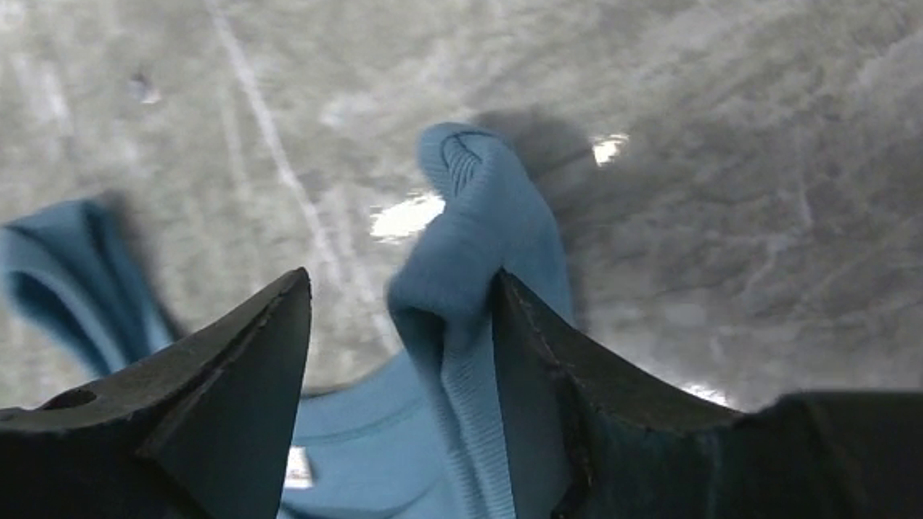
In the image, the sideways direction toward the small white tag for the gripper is left.
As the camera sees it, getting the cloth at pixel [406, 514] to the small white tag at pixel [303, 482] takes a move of 4 cm to the left, 0 cm up and 2 cm forward.
